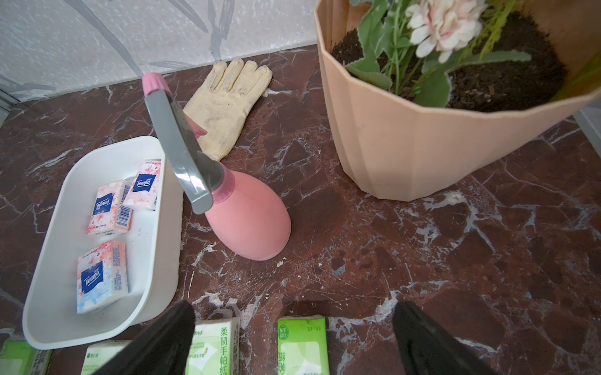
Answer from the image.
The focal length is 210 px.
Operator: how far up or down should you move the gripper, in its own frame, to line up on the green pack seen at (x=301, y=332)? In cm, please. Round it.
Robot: The TCP, moving up or down in the gripper's frame to center on the green pack seen at (x=301, y=332), needs to go 14 centimetres down.
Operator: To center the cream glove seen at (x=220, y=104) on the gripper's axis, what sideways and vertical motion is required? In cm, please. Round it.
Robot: The alignment correction needed for the cream glove seen at (x=220, y=104) in the tool frame is 14 centimetres to the left and 4 centimetres up.
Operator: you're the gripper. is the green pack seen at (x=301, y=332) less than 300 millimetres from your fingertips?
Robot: yep
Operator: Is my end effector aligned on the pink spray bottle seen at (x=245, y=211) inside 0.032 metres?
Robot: nope
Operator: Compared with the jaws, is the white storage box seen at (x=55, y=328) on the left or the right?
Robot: Confirmed: left.
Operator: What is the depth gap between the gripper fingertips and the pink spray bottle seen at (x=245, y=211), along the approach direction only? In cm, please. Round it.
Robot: Around 10 centimetres to go.
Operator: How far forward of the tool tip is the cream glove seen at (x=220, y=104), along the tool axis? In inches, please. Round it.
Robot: The cream glove seen at (x=220, y=104) is 14 inches ahead.
